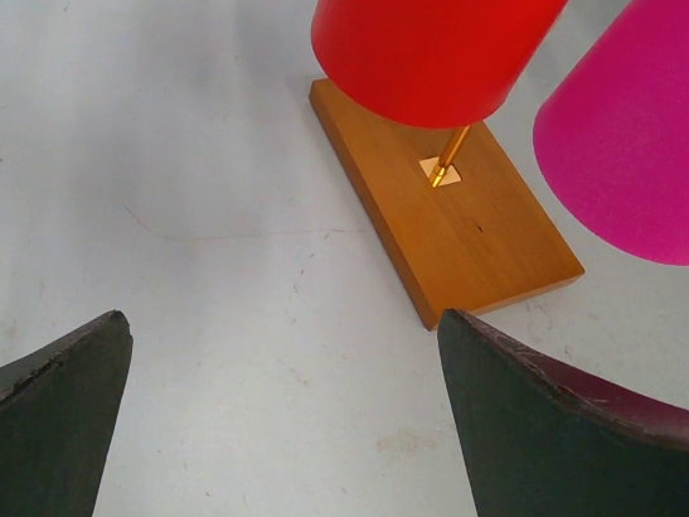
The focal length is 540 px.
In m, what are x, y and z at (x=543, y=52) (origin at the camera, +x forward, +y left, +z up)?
(0.536, -0.188, 0.196)

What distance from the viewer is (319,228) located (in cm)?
37.8

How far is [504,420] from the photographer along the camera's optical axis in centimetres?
10.8

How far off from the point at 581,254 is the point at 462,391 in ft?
1.056

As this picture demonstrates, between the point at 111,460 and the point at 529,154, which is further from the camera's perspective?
the point at 529,154

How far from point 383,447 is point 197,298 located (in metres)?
0.142

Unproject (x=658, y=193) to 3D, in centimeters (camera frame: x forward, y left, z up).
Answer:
(17.5, -9.5, 2.0)

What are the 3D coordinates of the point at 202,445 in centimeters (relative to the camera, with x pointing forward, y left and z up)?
(29.0, 7.8, -10.3)

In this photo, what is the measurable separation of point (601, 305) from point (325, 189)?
8.27 inches

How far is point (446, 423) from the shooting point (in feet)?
1.082

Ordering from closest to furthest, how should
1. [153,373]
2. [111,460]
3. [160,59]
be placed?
1. [111,460]
2. [153,373]
3. [160,59]

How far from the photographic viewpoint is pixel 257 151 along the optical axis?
0.399 m

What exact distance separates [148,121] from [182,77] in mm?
54

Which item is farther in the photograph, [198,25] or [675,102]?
[198,25]

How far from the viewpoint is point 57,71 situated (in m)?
0.396

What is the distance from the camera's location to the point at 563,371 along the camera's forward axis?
103 mm

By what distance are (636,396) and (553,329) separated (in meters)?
0.304

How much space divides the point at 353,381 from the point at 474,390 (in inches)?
8.27

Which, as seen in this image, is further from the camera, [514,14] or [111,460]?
[111,460]

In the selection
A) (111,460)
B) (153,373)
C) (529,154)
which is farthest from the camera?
(529,154)

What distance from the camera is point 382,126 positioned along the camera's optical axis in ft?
1.349

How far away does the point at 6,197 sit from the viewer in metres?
0.335

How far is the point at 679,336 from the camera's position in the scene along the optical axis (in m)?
0.401
